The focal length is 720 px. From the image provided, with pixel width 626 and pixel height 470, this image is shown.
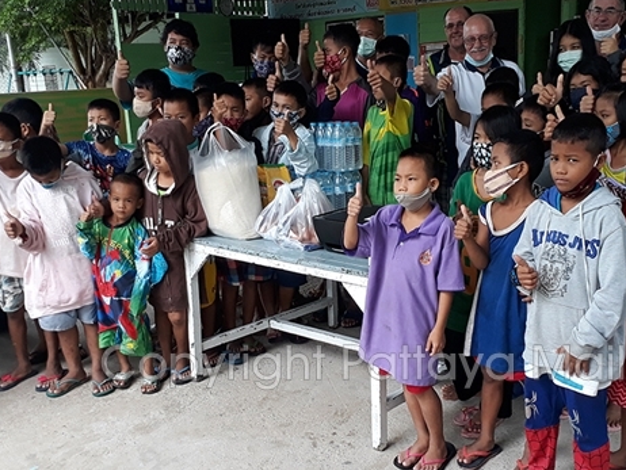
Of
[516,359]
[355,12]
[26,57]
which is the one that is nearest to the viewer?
[516,359]

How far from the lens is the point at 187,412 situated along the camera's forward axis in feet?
10.8

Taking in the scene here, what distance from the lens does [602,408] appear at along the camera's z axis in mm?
2196

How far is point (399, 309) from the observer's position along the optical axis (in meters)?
2.55

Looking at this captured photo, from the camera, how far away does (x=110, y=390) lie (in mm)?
3555

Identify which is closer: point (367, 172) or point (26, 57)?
point (367, 172)

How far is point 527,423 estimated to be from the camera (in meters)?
2.41

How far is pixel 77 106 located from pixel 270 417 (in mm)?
5492

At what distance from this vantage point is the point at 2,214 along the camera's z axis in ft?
12.0

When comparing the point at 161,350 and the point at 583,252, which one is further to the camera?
the point at 161,350

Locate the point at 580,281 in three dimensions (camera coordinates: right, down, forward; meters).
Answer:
(0.81, 0.14, 2.13)

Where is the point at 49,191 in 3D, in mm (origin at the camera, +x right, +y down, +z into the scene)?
(-1232, -199, 3507)

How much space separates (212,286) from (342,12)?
228 inches

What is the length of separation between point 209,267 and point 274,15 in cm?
651

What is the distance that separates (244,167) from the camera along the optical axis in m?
3.32

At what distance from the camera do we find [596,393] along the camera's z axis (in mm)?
2123

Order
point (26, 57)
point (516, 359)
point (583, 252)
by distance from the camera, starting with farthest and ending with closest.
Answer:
point (26, 57), point (516, 359), point (583, 252)

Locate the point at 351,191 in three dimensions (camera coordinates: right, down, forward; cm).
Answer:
(18, -20, 338)

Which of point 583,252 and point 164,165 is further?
point 164,165

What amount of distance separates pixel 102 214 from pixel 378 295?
150cm

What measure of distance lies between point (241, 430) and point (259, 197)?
1065 millimetres

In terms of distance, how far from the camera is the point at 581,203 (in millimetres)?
2112

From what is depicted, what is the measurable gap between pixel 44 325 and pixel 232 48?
20.0 ft
